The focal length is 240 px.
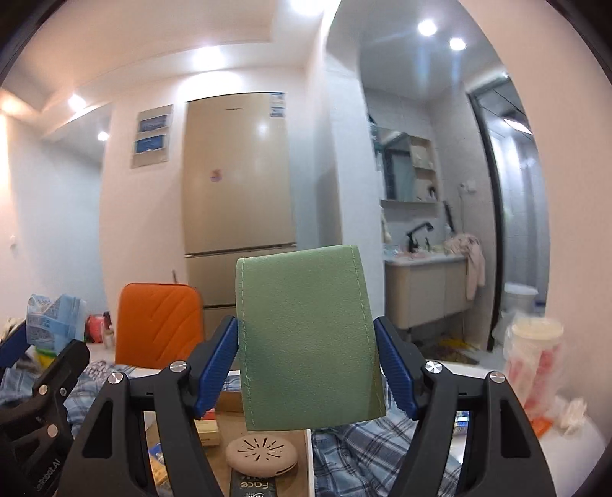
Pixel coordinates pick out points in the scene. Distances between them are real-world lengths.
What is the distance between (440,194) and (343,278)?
6.924 feet

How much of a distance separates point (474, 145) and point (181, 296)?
2.116 metres

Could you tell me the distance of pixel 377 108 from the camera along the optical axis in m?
1.659

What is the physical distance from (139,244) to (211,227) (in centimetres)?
83.8

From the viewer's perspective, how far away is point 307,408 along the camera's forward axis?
0.095 m

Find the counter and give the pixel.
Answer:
(574, 444)

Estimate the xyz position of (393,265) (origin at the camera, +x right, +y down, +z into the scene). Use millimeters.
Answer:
(518, 46, 1329)

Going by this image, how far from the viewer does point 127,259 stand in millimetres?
1339

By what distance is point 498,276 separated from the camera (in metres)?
1.341

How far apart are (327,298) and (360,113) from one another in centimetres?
140.1

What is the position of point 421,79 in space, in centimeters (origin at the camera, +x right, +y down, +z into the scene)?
(99.3, -153.7, 140.0)

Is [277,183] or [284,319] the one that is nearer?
[284,319]

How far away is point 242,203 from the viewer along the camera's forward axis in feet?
3.319

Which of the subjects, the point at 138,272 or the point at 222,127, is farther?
the point at 138,272

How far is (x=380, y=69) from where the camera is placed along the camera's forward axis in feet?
4.489

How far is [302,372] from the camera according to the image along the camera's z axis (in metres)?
0.102

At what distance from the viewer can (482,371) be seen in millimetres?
307

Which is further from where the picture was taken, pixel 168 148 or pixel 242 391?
pixel 168 148
